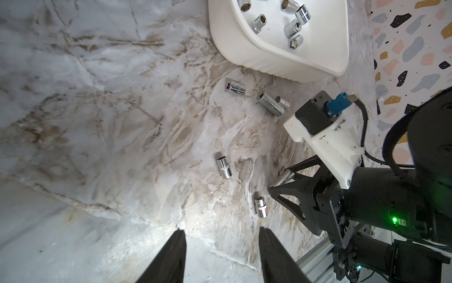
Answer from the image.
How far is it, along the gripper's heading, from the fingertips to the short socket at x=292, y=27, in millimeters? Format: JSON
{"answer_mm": 257}
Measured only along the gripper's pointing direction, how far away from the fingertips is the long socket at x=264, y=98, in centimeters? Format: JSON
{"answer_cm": 17.6}
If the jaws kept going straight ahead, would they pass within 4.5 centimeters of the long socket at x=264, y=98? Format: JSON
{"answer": false}
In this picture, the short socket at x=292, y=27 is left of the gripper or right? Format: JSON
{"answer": "right"}
